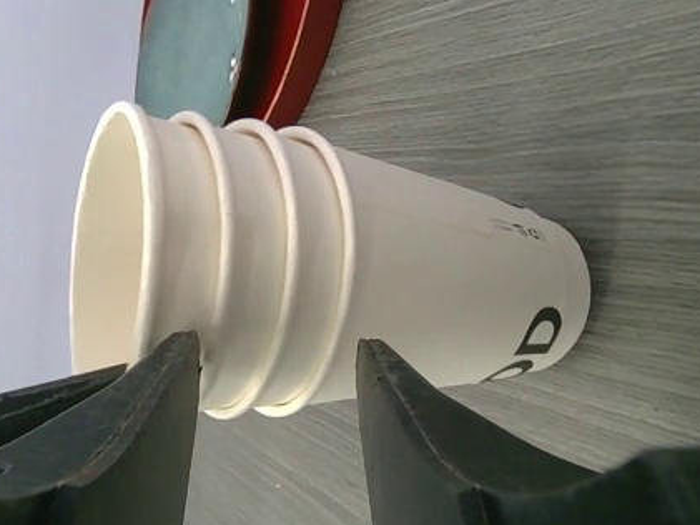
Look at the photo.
point (108, 479) z distance from camera - 7.2 cm
foreground pick, point (451, 269) vs point (532, 411) - point (451, 269)
lens-to-point (268, 98) distance - 42.5 cm
point (426, 260) depth estimate - 18.1 cm
how much farther point (203, 467) is than point (562, 117) - 23.8 cm
point (532, 411) / point (426, 260) distance - 11.1 cm
